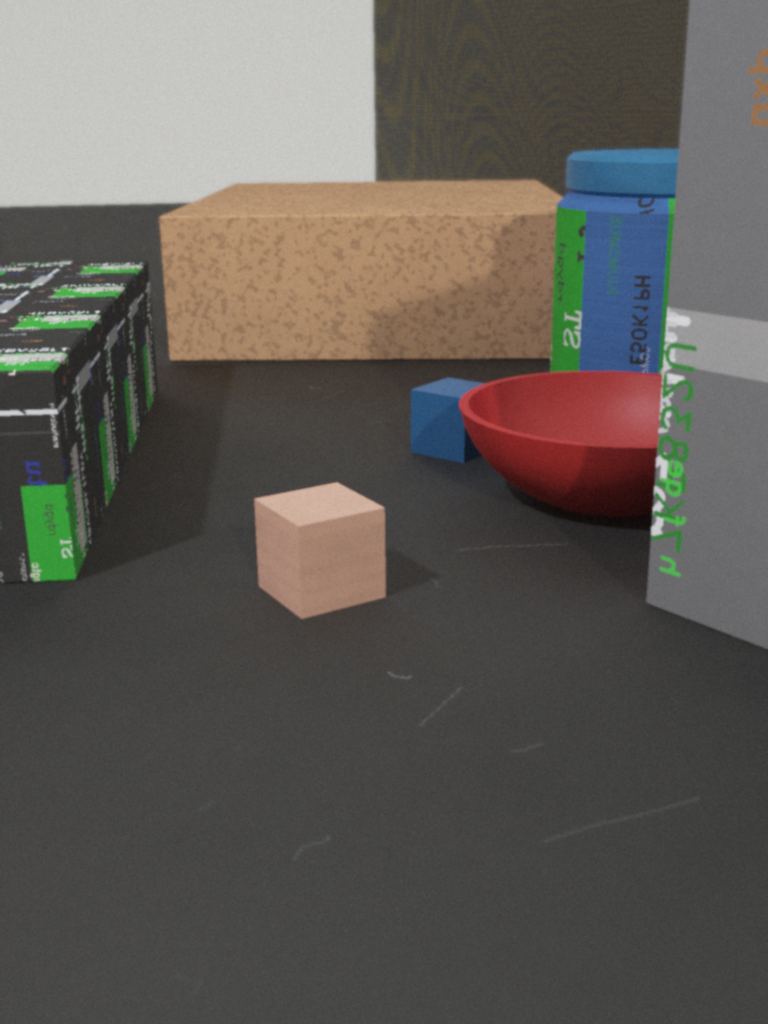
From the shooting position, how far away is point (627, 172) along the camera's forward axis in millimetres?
429

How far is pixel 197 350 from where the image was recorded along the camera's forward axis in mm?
581

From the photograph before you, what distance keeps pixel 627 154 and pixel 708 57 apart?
0.671 feet

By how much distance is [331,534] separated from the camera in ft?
0.948

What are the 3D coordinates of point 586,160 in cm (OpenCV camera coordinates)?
(7.8, -13.6, 44.3)

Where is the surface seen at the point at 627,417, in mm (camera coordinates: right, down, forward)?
(87, -34, 409)

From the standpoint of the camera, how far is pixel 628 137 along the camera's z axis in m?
4.466

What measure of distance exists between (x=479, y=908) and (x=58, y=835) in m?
0.077

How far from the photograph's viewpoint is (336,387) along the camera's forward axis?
0.529 meters

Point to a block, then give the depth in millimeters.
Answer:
[320, 548], 288 millimeters

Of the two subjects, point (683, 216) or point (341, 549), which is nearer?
point (683, 216)

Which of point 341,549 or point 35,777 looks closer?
point 35,777

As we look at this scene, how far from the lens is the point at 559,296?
46.9 cm

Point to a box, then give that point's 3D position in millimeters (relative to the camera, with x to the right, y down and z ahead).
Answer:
(362, 271), at (-11, -119, 566)

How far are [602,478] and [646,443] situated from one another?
78 millimetres

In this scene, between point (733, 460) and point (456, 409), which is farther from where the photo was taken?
point (456, 409)

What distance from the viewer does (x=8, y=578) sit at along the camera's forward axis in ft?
1.030

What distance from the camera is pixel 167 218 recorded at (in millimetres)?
560

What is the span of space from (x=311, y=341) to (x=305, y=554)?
0.308 metres
